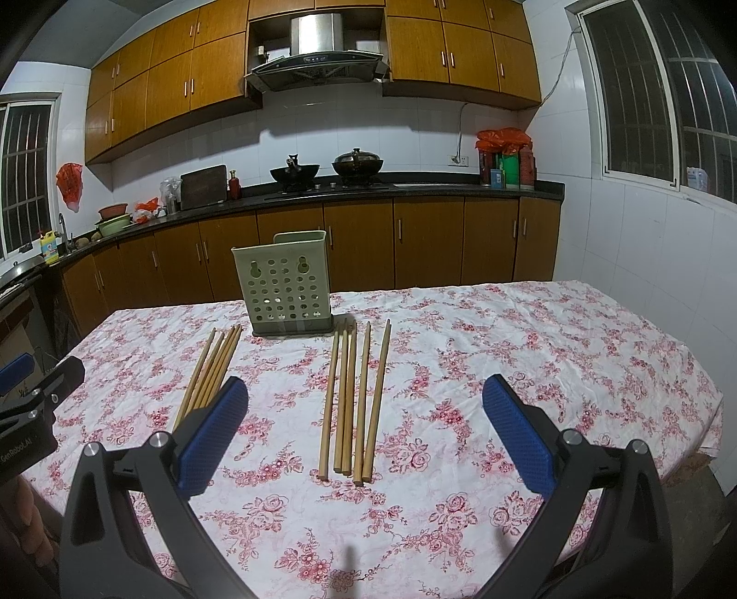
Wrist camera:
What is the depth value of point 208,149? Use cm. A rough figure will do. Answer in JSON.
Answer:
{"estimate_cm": 172}
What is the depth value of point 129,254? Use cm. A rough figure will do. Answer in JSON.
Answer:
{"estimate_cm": 144}
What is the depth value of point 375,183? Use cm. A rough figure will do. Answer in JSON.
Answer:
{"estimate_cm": 181}
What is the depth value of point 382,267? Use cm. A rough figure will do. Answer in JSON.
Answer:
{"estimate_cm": 163}
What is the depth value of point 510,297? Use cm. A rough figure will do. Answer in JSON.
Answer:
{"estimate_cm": 52}
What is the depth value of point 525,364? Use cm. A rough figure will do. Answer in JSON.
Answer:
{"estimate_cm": 32}
